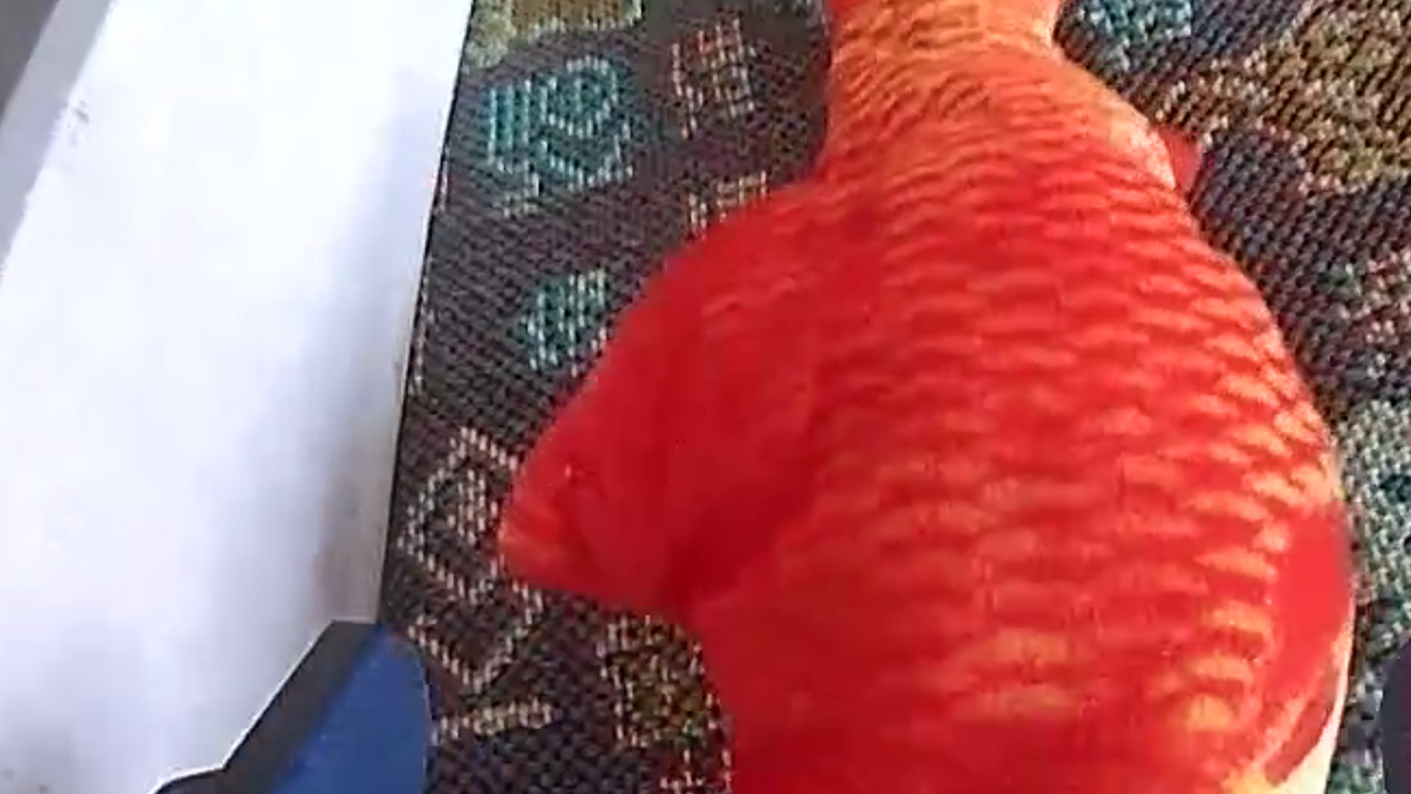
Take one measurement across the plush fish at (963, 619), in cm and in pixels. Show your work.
True size ~ 7.9 cm
Opposite edges: (728, 728), (1332, 449)
Apparent size = sqrt((1332 - 728)**2 + (728 - 449)**2) = 665 px
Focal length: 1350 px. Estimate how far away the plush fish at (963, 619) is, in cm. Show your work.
Distance = focal length * true size / apparent size = 1350 * 7.9 / 665 = 16.0 cm
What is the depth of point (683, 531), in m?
0.167
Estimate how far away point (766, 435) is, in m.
0.163
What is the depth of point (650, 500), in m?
0.170
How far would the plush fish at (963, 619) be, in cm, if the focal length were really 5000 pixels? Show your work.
Distance = focal length * true size / apparent size = 5000 * 7.9 / 665 = 59.4 cm
